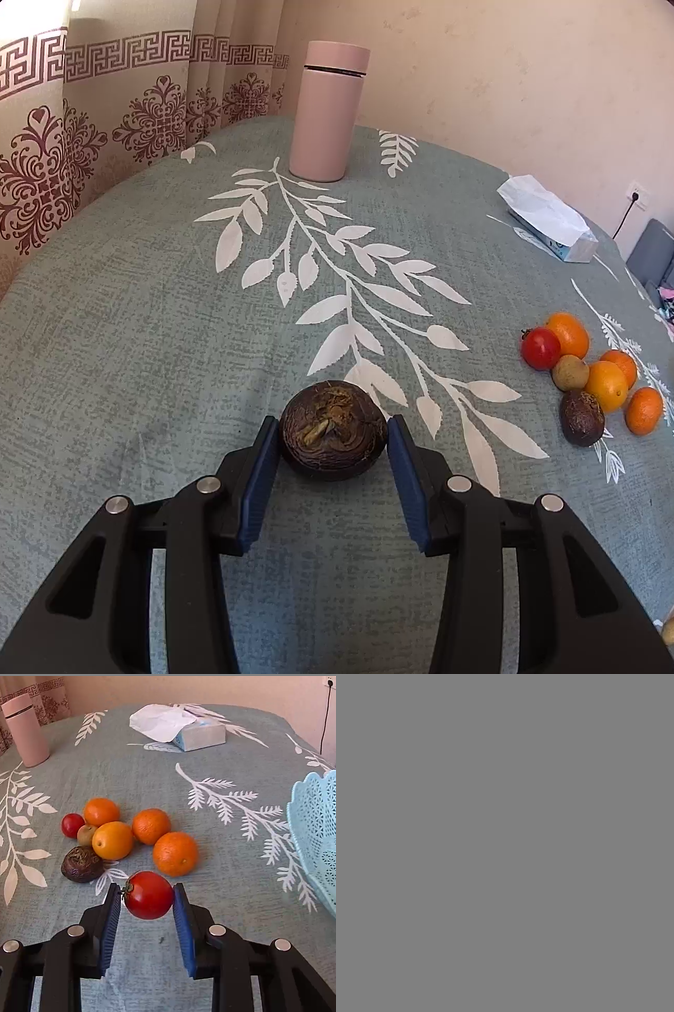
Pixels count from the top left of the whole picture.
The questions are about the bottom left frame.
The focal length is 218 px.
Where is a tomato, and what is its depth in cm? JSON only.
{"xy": [149, 894], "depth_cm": 11.1}
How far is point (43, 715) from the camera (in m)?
0.691
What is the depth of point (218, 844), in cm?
21.4
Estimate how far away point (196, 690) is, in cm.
89.8
